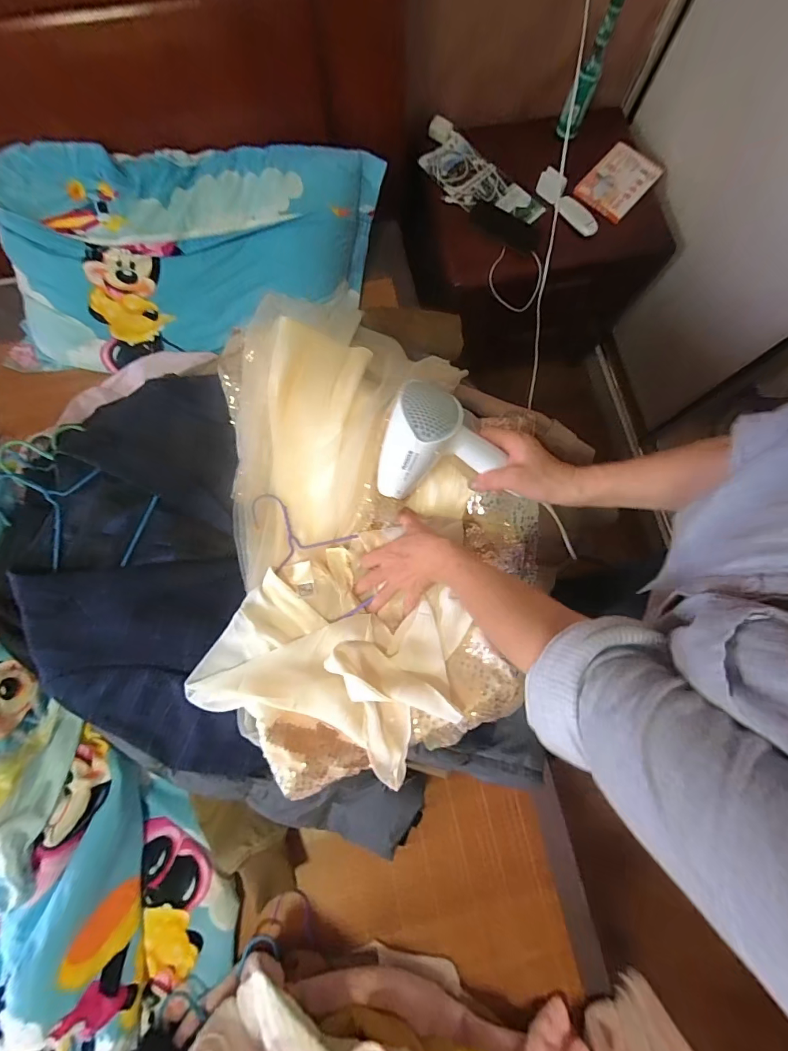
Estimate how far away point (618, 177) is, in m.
0.913
